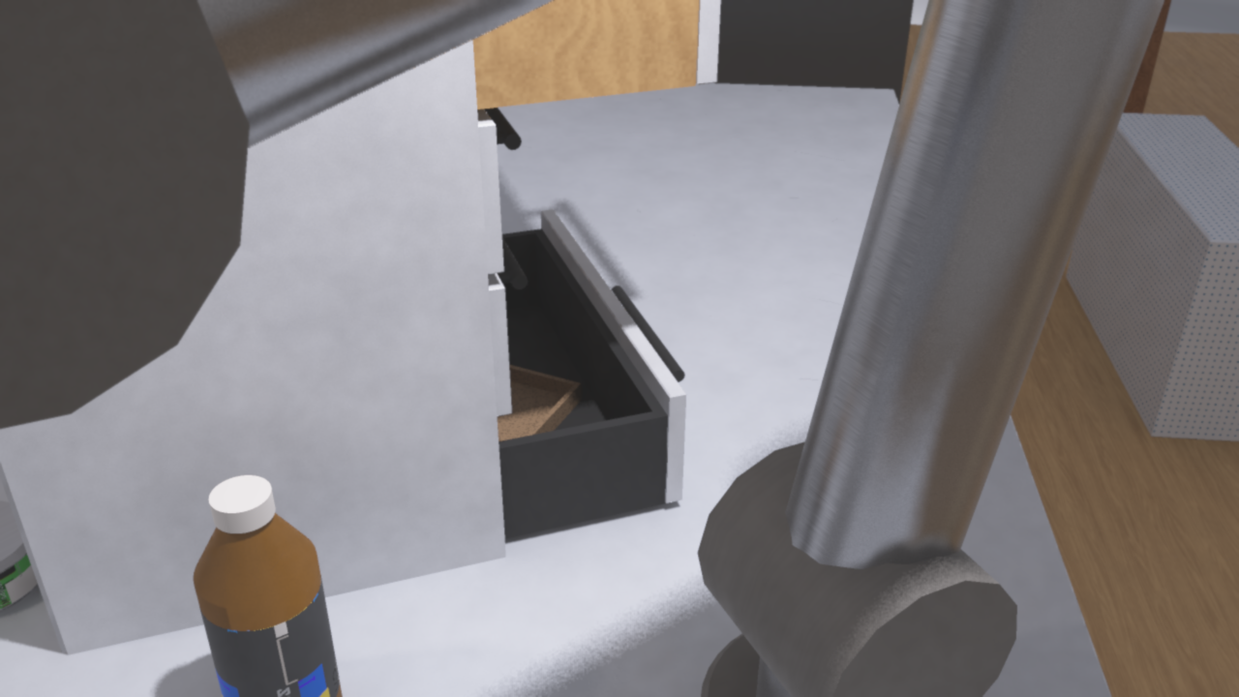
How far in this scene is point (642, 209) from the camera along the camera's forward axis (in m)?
1.238

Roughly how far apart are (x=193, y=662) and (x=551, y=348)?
15.78 inches

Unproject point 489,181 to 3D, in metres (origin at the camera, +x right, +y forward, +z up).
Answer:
(-0.072, 0.621, 0.093)

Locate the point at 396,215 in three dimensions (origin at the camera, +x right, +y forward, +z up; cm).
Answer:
(-12.0, 60.3, 7.2)

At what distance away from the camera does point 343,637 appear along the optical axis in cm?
68.5

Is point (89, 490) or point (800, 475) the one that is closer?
point (800, 475)

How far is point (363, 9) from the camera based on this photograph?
237 mm

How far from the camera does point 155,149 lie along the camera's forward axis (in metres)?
0.202

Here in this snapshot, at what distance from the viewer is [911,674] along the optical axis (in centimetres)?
50.5

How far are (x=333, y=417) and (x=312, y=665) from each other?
0.141 meters

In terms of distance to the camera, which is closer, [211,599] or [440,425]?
[211,599]

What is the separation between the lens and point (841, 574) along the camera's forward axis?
0.502 metres

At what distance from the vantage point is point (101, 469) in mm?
619

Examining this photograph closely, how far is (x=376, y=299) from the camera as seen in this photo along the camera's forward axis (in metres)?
0.623

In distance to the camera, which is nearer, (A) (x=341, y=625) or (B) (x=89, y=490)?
(B) (x=89, y=490)

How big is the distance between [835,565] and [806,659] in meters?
0.044

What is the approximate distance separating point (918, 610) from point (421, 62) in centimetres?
33.4

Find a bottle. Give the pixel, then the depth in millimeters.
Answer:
(263, 599), 557 millimeters
